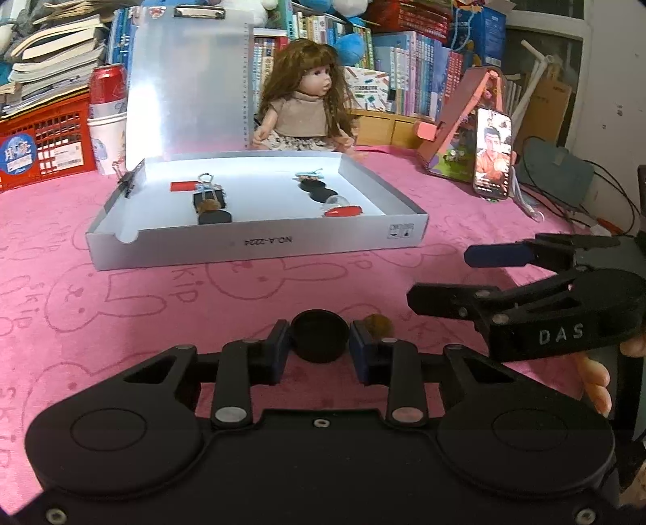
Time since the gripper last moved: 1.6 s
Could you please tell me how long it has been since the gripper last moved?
1.6 seconds
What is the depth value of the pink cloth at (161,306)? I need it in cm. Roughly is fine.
Around 18 cm
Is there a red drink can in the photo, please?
Yes, there is a red can on the left side.
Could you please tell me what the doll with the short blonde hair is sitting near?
The doll actually has long brown hair, and it is near the books at the back of the table.
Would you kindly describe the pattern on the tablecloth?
It has outlined cartoon-like drawings in a slightly different shade of pink.
